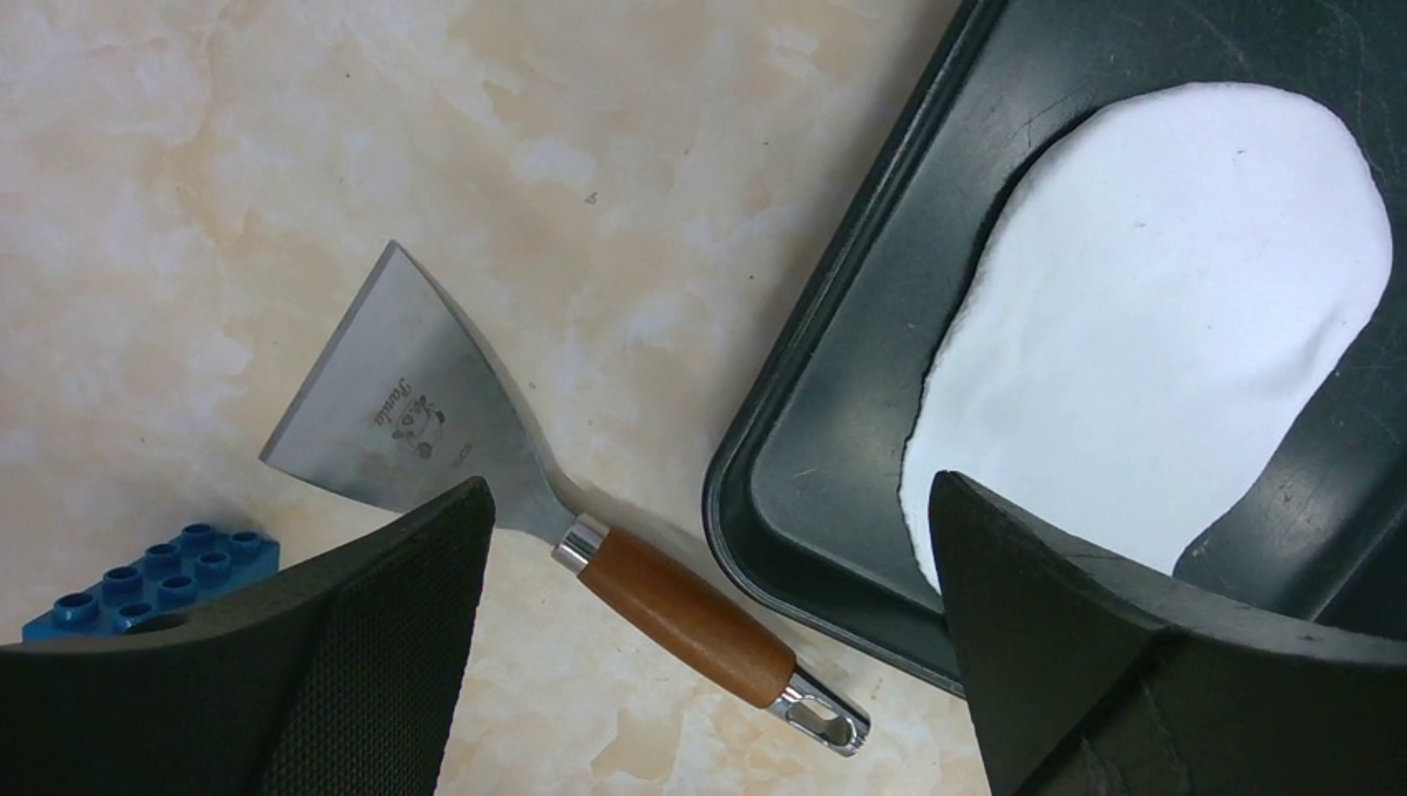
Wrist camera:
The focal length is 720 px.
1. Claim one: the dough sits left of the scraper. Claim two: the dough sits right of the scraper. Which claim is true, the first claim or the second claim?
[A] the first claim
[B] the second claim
[B] the second claim
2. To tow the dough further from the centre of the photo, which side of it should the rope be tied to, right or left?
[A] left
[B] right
[B] right
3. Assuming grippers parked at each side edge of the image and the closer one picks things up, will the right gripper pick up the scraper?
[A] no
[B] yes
[A] no
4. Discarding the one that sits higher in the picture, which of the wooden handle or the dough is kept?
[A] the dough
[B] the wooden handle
[B] the wooden handle
